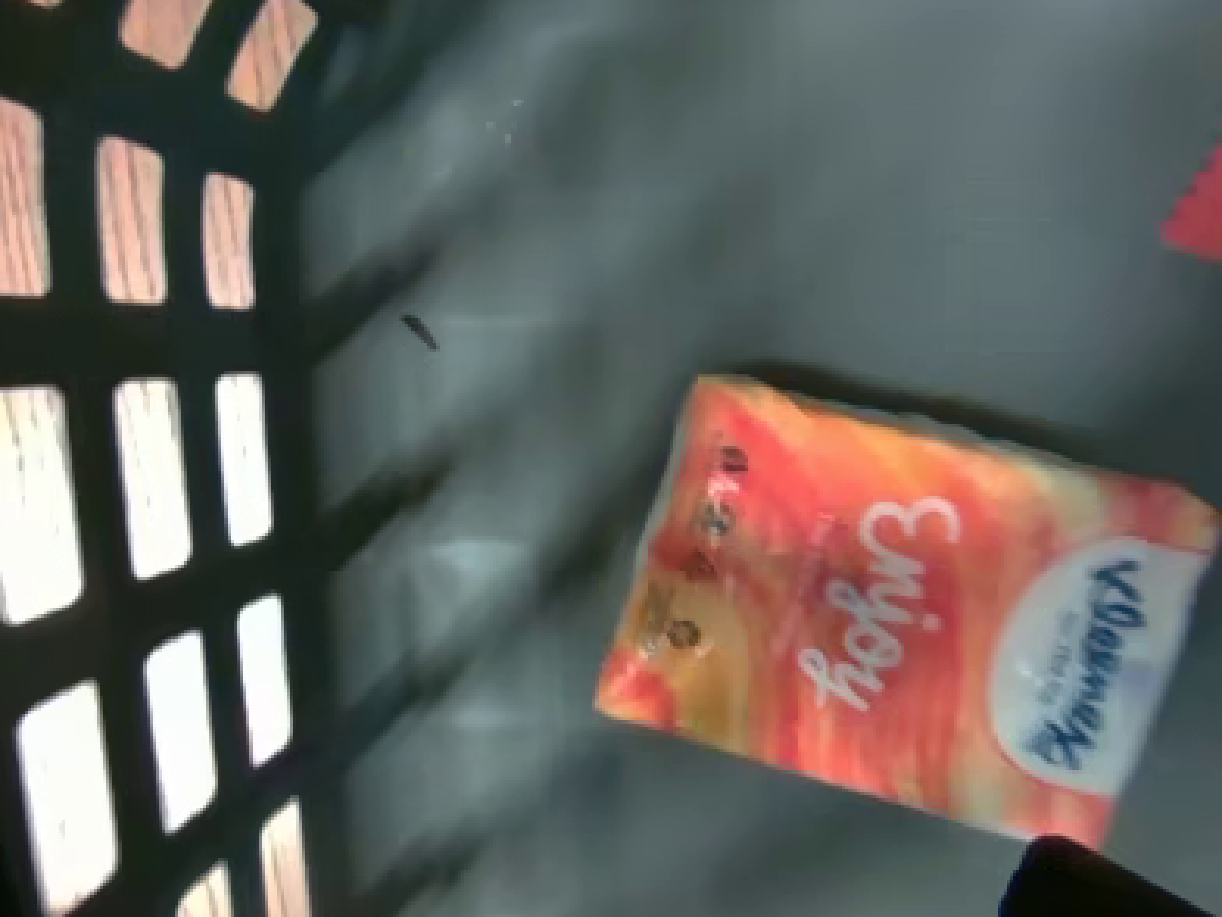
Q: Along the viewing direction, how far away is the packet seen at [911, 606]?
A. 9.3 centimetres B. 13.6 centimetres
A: B.
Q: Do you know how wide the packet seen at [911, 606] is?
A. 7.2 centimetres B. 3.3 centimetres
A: A.
